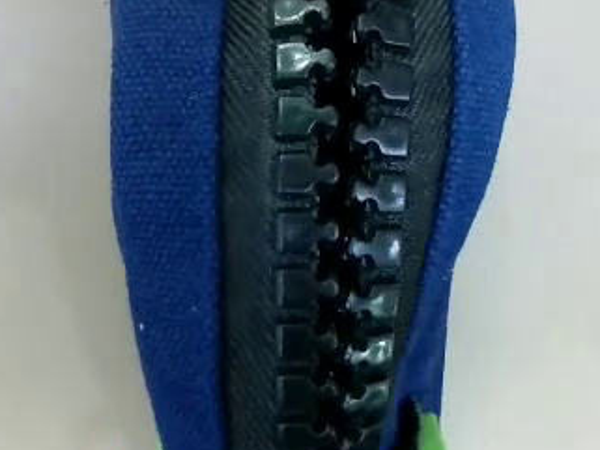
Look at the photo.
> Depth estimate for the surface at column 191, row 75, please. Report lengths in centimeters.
roughly 9.1 cm
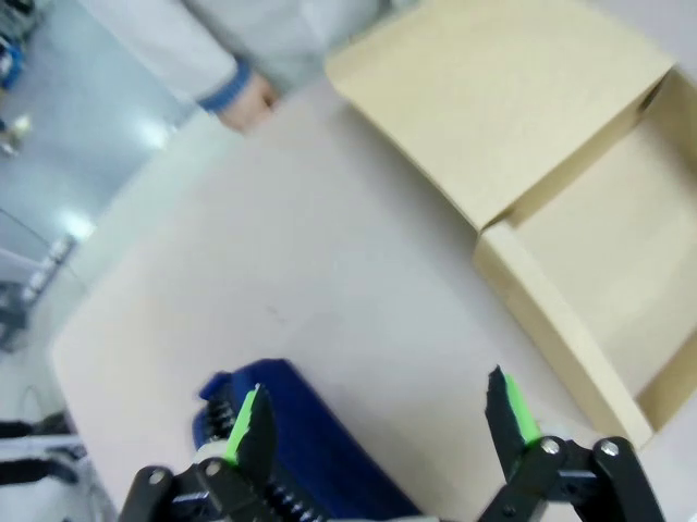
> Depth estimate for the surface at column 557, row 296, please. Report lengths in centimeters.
roughly 21.7 cm
